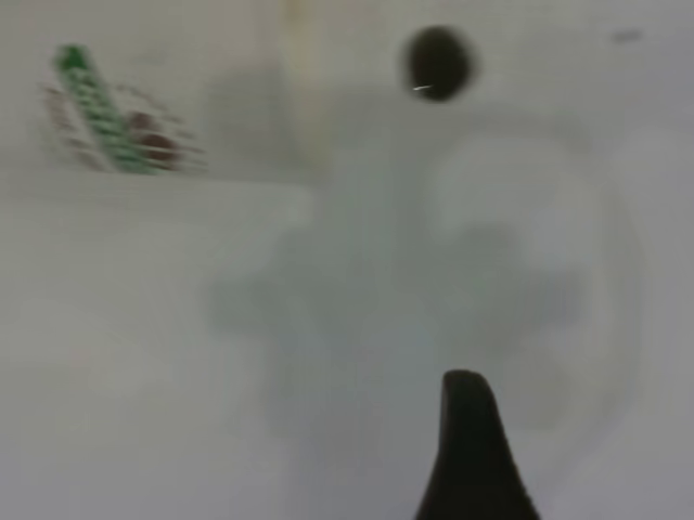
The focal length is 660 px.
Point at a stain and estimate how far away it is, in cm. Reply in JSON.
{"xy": [438, 63], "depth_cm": 28.4}
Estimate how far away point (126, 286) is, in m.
0.293
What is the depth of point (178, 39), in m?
0.277
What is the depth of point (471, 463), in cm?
9.3
